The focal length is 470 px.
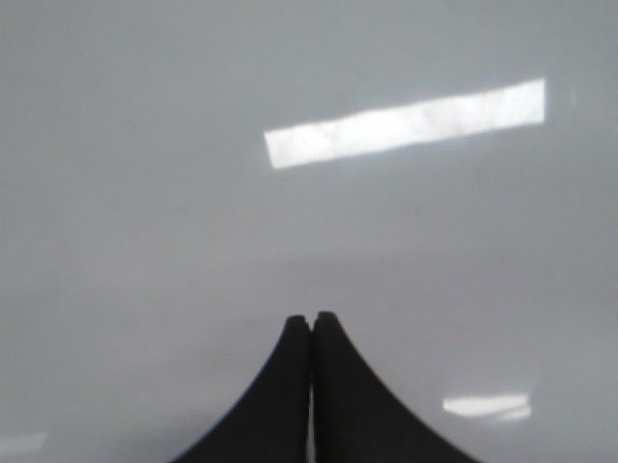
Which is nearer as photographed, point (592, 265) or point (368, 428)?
point (368, 428)

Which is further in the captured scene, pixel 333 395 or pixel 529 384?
pixel 529 384

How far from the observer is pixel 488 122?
0.652 ft

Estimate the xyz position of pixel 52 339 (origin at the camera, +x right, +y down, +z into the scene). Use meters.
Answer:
(-0.103, 0.047, 0.189)

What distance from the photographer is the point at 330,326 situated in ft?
0.340

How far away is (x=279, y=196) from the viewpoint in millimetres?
200

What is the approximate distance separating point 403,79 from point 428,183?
0.048 meters

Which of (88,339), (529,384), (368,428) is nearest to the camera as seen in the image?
(368,428)

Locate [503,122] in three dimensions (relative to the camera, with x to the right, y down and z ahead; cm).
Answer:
(7.9, -4.1, 19.8)

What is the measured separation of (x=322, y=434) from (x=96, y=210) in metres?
0.159

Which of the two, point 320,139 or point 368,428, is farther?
point 320,139

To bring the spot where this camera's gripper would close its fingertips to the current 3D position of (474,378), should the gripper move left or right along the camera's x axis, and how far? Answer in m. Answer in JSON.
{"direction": "right", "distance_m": 0.055}

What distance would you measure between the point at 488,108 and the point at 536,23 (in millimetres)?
47

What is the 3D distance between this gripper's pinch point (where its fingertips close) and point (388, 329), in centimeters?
6.2

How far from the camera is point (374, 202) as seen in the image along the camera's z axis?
0.635ft

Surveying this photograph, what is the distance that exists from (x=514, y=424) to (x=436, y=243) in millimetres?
67

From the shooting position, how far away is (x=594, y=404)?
0.533 ft

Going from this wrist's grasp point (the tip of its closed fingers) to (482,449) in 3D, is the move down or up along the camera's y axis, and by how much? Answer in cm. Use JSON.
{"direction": "down", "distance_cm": 4.4}

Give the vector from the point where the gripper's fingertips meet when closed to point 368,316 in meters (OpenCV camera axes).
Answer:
(0.020, 0.004, 0.058)

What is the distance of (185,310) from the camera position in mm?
186

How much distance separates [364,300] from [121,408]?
9.8 cm

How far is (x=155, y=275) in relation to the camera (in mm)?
193

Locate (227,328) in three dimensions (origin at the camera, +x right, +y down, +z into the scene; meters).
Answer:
(-0.033, 0.041, 0.181)

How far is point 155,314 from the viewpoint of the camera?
18.7 cm

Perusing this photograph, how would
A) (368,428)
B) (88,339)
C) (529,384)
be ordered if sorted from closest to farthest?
1. (368,428)
2. (529,384)
3. (88,339)

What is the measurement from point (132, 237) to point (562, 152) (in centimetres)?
18.0

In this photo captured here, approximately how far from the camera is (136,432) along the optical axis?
0.171 meters
